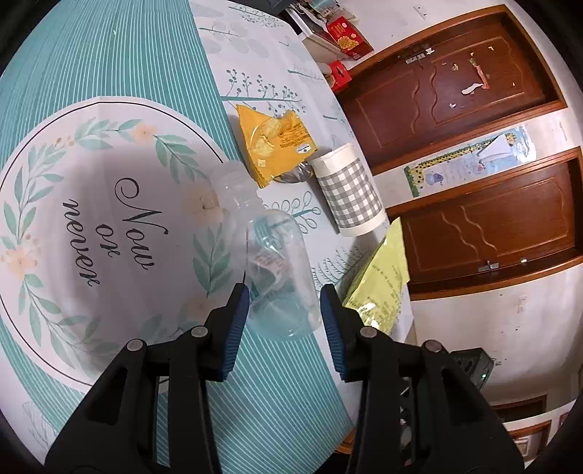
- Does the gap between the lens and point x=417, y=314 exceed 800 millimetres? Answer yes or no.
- yes
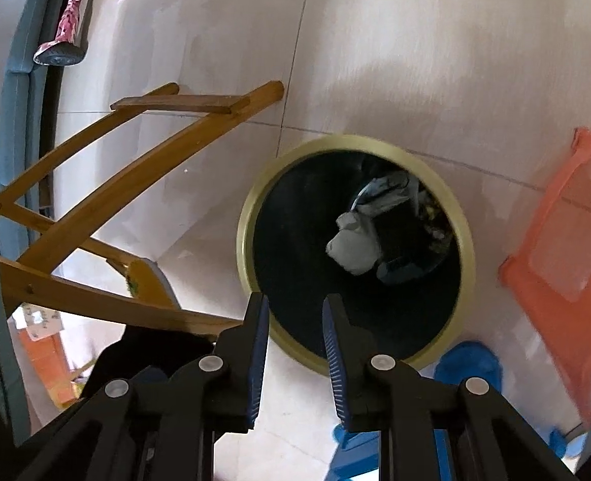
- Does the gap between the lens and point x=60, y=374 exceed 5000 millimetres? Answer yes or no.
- no
